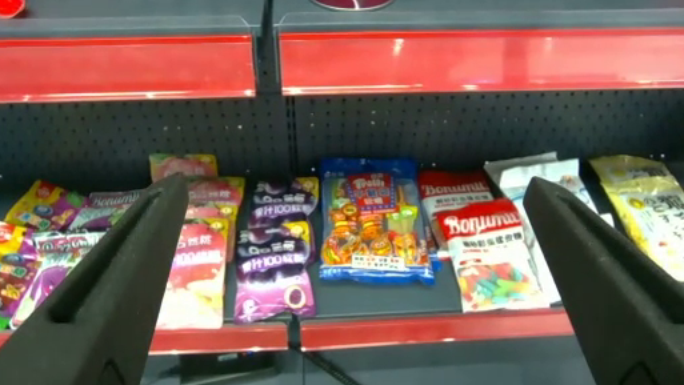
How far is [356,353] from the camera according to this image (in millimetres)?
941

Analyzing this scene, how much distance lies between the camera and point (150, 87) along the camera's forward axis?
11.59 inches

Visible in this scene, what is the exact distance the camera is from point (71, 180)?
2.474ft

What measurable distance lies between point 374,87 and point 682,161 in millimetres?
811

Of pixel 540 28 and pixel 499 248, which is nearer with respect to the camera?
pixel 540 28

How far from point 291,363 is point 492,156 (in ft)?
1.908

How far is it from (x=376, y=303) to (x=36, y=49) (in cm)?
47.1

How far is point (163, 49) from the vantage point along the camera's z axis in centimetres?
28.6

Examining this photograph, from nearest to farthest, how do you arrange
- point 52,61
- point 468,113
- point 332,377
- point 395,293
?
point 52,61 < point 395,293 < point 468,113 < point 332,377

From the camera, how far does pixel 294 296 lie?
0.587 metres

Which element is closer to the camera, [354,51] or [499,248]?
[354,51]

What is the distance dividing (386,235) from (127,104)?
0.448m

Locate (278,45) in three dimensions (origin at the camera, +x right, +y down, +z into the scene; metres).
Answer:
(-0.042, -0.096, 0.290)

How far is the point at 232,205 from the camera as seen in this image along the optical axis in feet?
2.237

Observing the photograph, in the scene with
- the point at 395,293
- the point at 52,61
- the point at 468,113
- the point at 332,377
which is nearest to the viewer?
the point at 52,61

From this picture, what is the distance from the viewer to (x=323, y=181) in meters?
0.709

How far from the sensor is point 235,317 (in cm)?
57.0

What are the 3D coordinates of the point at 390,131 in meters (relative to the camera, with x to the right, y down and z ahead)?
(0.080, -0.101, 0.732)

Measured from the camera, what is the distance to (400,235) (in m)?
0.646

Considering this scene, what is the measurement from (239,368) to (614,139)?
844mm

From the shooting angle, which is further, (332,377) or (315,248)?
(332,377)

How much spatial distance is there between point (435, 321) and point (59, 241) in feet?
1.825

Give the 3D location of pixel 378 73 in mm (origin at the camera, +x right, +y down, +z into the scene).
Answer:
(24, -79, 296)
